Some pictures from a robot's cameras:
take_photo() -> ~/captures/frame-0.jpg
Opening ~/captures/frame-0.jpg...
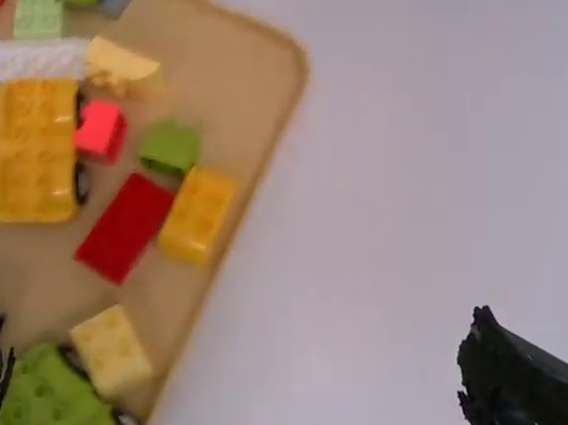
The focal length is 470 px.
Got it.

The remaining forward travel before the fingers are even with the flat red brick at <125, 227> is 179 millimetres.
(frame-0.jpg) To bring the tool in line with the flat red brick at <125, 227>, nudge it left.
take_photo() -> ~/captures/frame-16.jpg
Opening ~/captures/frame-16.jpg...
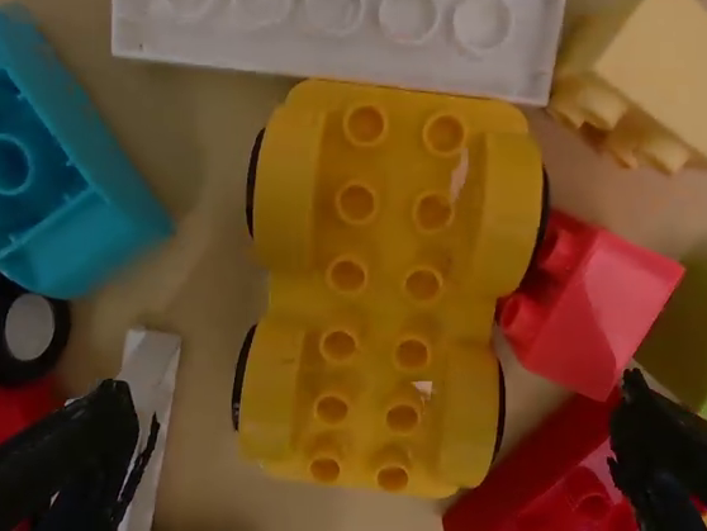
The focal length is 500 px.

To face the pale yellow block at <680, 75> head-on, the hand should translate 58 millimetres right and 58 millimetres up.
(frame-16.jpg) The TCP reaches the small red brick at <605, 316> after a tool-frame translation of 50 millimetres right, 11 millimetres up and 15 millimetres forward.
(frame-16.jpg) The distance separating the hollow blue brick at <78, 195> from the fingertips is 78 millimetres.
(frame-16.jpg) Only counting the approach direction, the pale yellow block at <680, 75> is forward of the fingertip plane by 26 millimetres.
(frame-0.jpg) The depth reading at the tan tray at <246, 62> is 342 millimetres.
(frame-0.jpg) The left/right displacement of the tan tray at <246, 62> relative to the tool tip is 14 millimetres right.
